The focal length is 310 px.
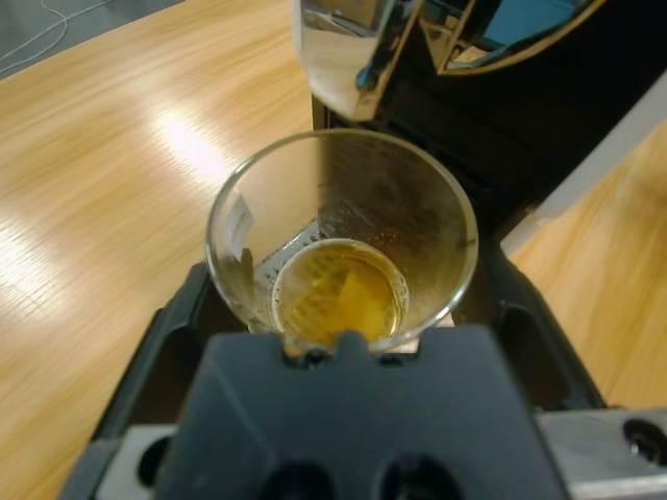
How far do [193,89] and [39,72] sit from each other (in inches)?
5.79

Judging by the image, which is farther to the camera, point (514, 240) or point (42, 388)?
point (42, 388)

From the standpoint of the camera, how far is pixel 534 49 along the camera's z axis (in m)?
0.060

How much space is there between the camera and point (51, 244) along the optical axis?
192 mm

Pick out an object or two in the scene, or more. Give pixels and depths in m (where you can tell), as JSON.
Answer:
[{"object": "white coffee machine", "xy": [615, 145], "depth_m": 0.065}, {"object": "clear glass", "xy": [342, 234]}]

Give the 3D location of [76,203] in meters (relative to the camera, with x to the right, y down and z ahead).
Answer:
(-0.179, -0.045, 0.207)

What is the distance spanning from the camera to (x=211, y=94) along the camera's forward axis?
26.4cm

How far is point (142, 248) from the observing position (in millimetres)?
196

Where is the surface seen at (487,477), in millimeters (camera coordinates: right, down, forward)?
(19, 26, 39)

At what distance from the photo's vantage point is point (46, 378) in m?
0.158

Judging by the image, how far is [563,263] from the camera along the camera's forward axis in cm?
21.0

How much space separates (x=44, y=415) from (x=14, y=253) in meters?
0.107

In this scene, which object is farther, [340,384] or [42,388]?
[42,388]

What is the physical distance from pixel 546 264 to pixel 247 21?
1.192 ft

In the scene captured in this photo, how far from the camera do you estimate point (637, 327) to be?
0.628ft

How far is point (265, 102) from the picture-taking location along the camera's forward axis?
0.264 metres

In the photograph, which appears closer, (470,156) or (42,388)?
(470,156)

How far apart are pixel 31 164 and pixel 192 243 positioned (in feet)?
0.477
